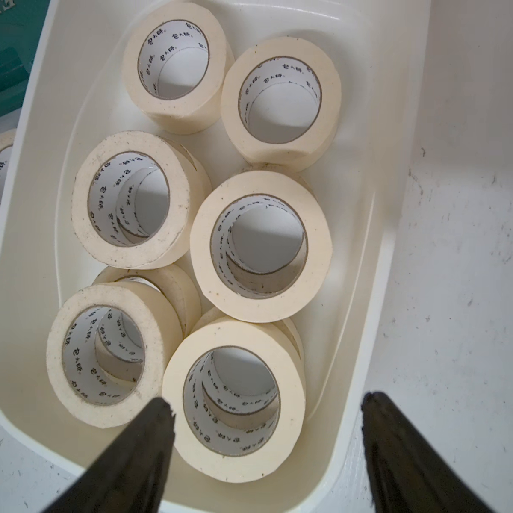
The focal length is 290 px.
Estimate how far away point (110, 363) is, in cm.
28.9
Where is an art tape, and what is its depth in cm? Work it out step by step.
Location: (261, 306)
Edges: (225, 313), (295, 180)
Size in pixels = √((295 - 225)² + (313 - 180)²) = 150 px
Real size ≈ 11.5 cm
Distance = focal length · real size / size in pixels = 290 · 11.5 / 150 = 22.2 cm
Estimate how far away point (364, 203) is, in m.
0.285
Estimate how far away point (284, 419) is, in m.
0.222
